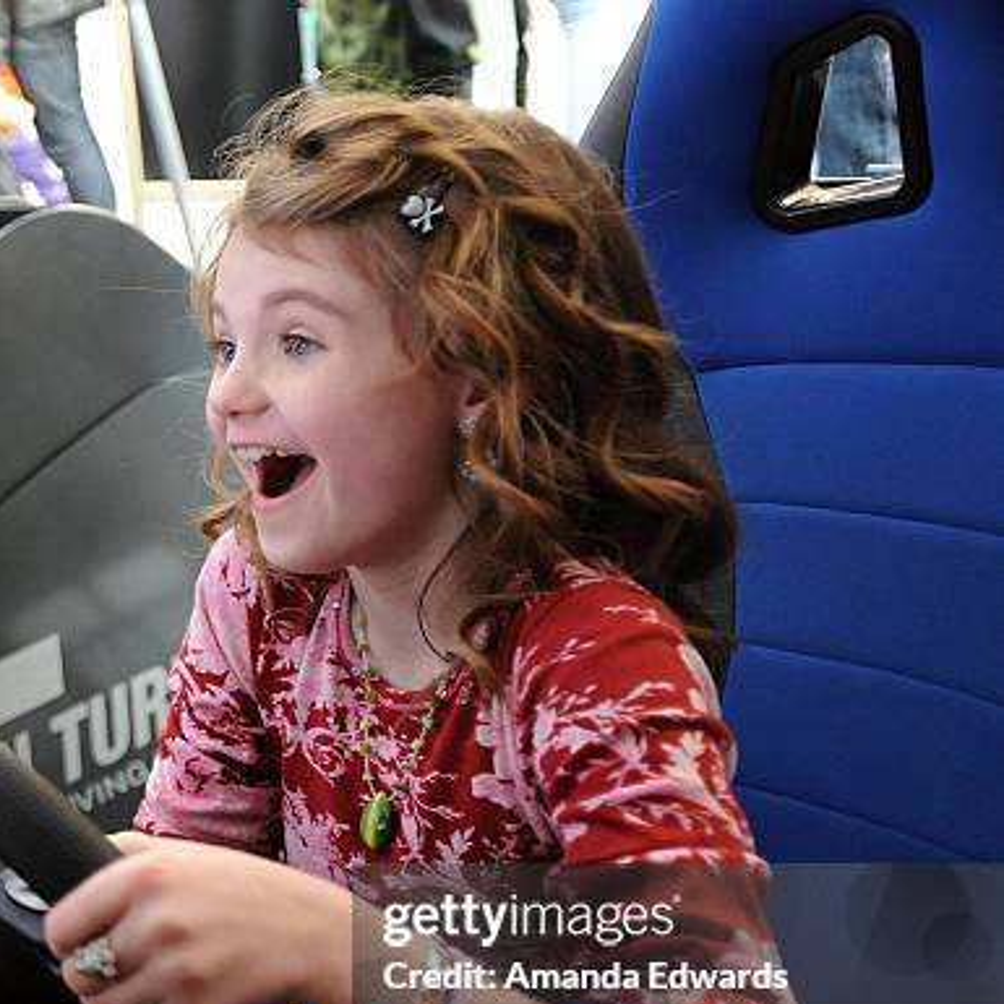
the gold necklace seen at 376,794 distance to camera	159.3 cm.
